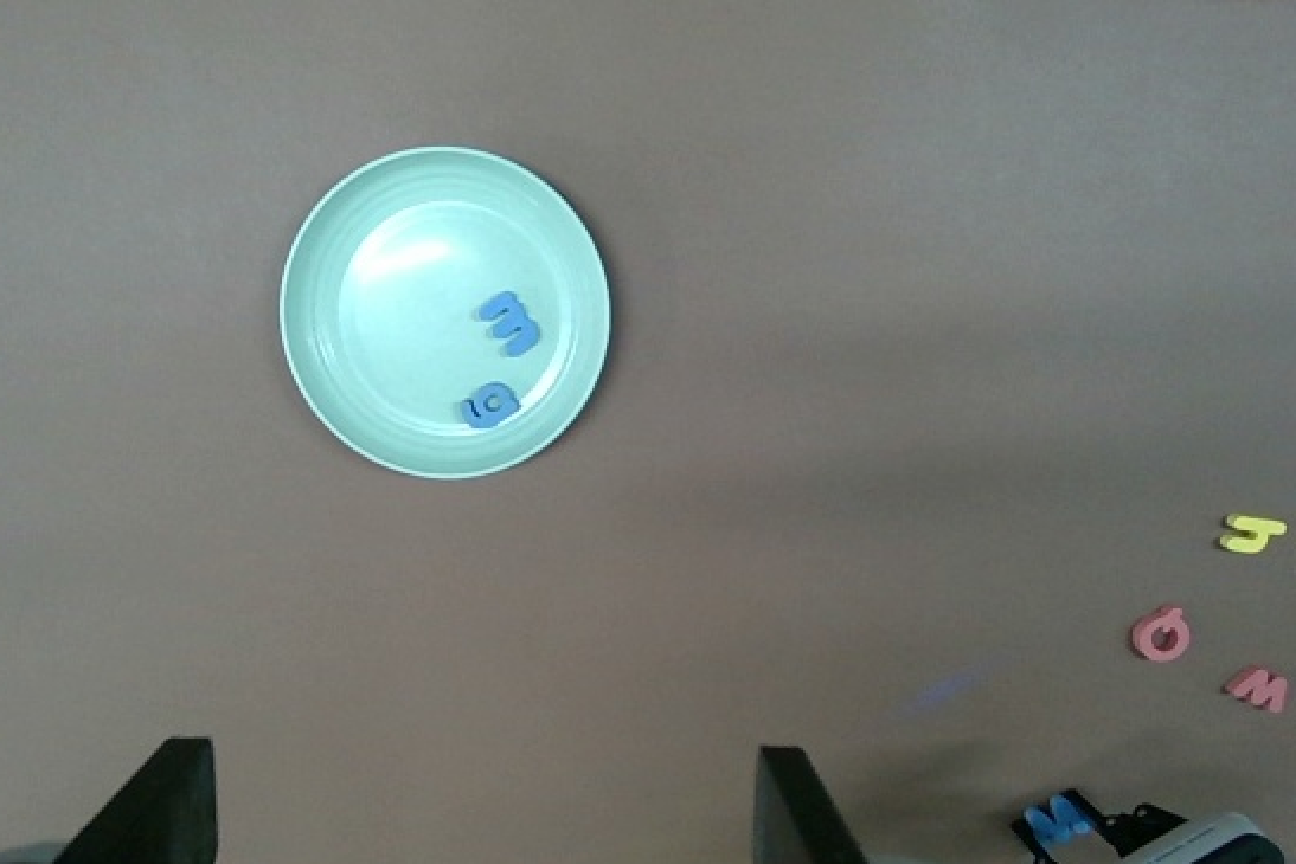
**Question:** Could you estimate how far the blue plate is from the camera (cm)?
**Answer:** ~57.2 cm.

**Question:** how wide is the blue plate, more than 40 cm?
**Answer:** No.

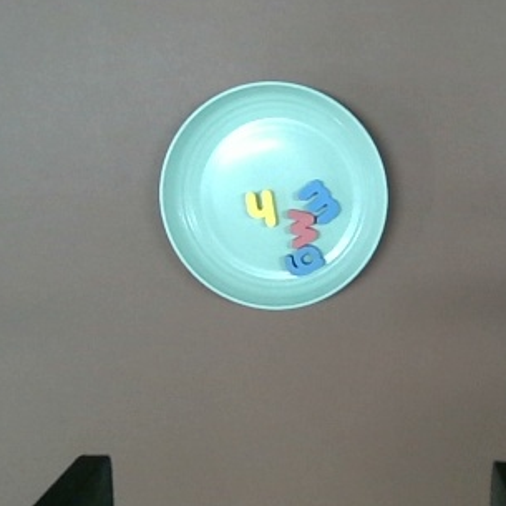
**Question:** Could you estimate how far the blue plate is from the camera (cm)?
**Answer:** ~57.8 cm.

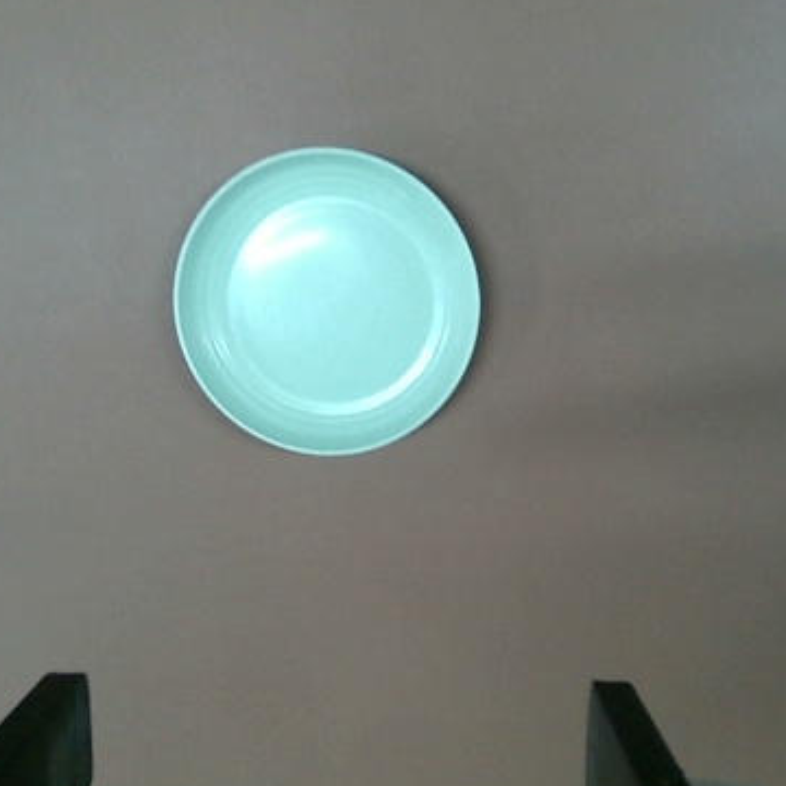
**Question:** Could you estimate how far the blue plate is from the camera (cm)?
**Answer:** ~56.7 cm.

